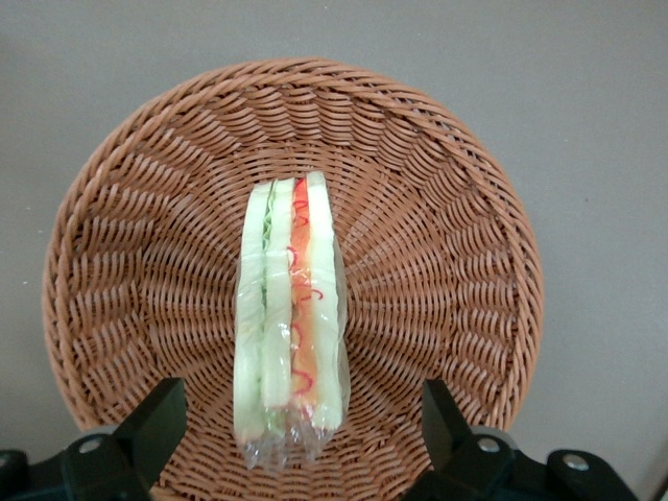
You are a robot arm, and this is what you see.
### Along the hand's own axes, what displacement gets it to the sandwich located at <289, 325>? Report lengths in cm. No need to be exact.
1 left, 2 up, 1 forward

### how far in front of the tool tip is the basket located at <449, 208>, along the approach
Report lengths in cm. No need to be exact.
11

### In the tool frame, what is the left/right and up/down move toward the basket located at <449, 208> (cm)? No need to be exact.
8 right, 7 up

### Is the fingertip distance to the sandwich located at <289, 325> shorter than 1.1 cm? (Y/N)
N.

